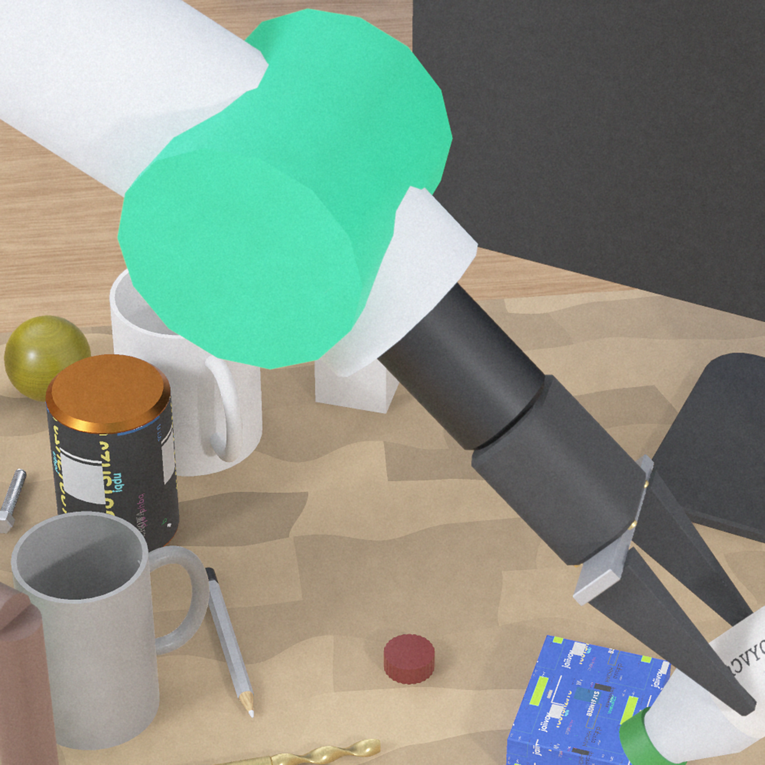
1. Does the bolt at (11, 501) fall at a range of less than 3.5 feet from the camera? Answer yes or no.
No
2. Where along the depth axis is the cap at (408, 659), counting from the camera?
Approx. 4.8 feet
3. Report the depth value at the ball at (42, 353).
Approx. 5.3 feet
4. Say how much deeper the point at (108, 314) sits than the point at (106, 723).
Approx. 4.7 feet
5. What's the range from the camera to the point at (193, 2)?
Approx. 11.1 feet
